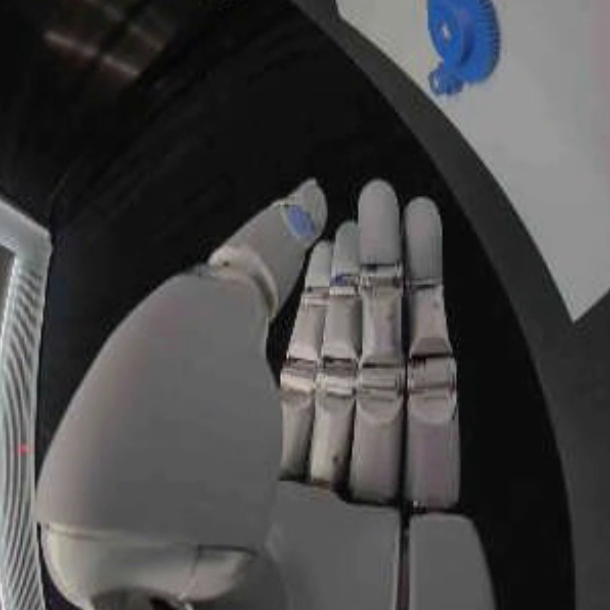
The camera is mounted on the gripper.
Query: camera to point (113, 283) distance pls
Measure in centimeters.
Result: The camera is 108.6 cm from point (113, 283).
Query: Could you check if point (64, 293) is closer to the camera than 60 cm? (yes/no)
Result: no
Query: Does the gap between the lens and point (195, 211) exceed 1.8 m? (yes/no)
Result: no
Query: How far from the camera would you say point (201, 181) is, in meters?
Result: Close to 1.046 m.
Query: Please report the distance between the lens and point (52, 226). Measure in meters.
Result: That's 1.502 m.
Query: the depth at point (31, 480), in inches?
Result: Roughly 36.6 in.
